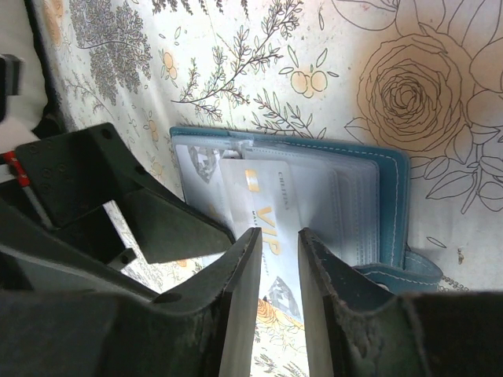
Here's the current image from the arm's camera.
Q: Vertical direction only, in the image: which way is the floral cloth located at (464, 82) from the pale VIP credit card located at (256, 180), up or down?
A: up
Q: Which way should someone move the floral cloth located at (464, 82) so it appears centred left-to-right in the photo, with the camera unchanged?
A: left
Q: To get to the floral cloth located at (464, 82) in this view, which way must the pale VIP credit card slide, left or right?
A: right
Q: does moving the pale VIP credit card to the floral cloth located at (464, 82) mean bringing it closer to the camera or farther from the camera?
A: closer
